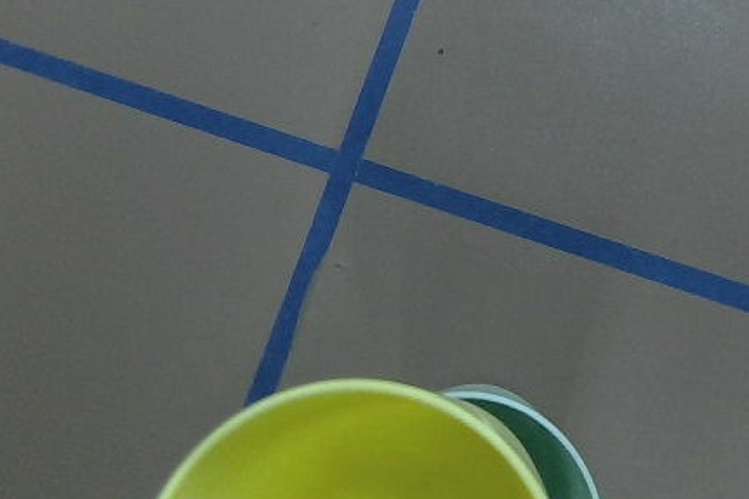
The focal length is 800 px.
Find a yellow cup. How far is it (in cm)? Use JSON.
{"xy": [334, 465], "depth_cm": 20.4}
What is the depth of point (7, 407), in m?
0.312
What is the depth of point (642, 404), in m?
0.313
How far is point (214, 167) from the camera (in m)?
0.325
